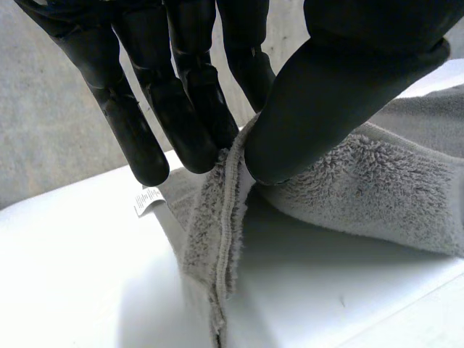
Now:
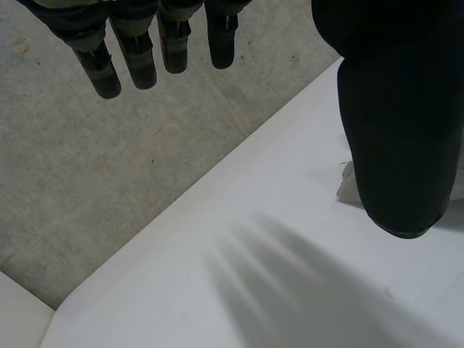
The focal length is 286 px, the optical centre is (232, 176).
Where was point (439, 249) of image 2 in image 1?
[396, 279]
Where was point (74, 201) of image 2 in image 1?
[54, 115]
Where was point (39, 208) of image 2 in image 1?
[15, 106]
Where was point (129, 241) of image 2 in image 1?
[94, 175]
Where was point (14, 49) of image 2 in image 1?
out of view
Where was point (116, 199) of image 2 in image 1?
[98, 130]
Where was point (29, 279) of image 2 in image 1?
out of view
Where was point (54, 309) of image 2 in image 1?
out of view
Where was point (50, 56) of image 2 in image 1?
out of view
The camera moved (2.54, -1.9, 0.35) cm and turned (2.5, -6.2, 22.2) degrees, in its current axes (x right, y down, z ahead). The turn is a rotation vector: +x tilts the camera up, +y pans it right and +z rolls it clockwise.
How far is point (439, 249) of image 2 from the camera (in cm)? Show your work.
In image 1: (396, 279)
Lens distortion: small
Without the rotation = (396, 279) rotated by (-2.5, 6.2, -22.2) degrees = (475, 219)
Shift in x = 475 - 439 = 36 px
Pixels from centre = 475 - 232 = 243 px
Depth = (focal length * move right - pixels from centre * move ahead) / shift = (286 * 2.54 - 243 * 0.35) / 36 = (726.44 - 85.05) / 36 = 641.39 / 36 = 17.8 cm
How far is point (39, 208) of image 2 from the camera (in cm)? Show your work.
In image 1: (15, 106)
Lens distortion: small
Without the rotation = (15, 106) rotated by (-2.5, 6.2, -22.2) degrees = (53, 198)
Shift in x = 53 - 39 = 14 px
Pixels from centre = 53 - 232 = -179 px
Depth = (focal length * move right - pixels from centre * move ahead) / shift = (286 * 2.54 - (-179) * 0.35) / 14 = (726.44 - (-62.65)) / 14 = 789.09 / 14 = 56.4 cm
